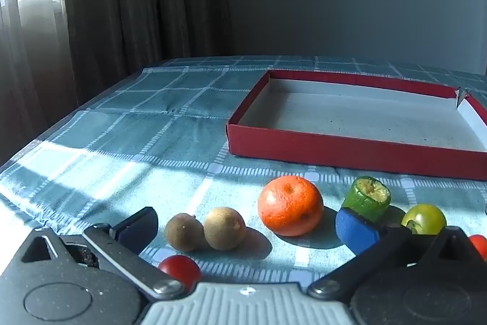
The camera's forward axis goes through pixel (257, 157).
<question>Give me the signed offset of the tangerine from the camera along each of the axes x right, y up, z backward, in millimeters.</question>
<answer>(26, -39, -167)</answer>
